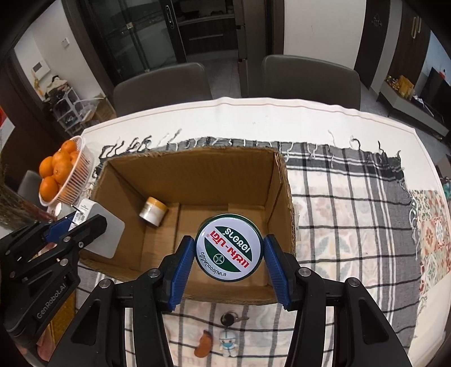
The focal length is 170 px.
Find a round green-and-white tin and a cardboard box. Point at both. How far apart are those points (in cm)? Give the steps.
Round green-and-white tin: pixel (229, 242), depth: about 11.5 cm
Cardboard box: pixel (201, 184), depth: about 24.3 cm
Offset in the image plane: about 6.1 cm
Depth offset = 24.3 - 11.5 = 12.8 cm
Distance = sqrt(offset in the image plane^2 + depth offset^2) = sqrt(6.1^2 + 12.8^2) = 14.2 cm
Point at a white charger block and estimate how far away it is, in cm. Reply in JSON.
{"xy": [105, 244], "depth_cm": 14.7}
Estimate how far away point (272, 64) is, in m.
0.413
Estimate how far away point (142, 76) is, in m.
0.433
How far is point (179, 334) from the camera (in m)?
0.219
